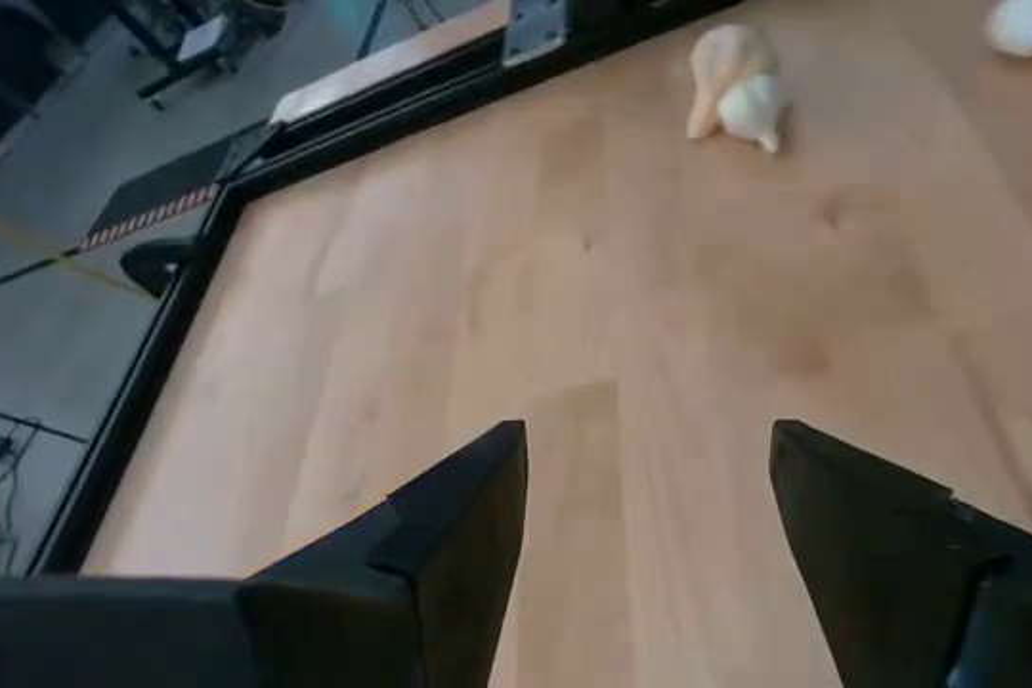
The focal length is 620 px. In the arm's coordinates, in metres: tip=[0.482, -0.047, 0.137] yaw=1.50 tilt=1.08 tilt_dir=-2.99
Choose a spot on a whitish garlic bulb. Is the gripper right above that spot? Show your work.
Whitish garlic bulb: pixel (1029, 27)
Going straight down, the gripper lands at: (781, 643)
Error right in the picture ~ 0.168 m
Error up in the picture ~ 0.250 m
Picture right, in the arm's axes = (cos(yaw), sin(yaw)) = (cos(1.50), sin(1.50)) = (0.071, 0.997)
Picture up, in the arm's axes = (-sin(yaw), cos(yaw)) = (-0.997, 0.071)
Move = error right * picture right + error up * picture up = 0.168 * (0.071, 0.997) + 0.250 * (-0.997, 0.071) = (-0.237, 0.185) m
New position = tip + move = (0.482, -0.047) + (-0.237, 0.185) = (0.245, 0.138) m
Distance to move = sqrt((-0.237)**2 + 0.185**2) = 0.301 m
Lined up (within 0.02 m)? 0.301 >= 0.02, so no
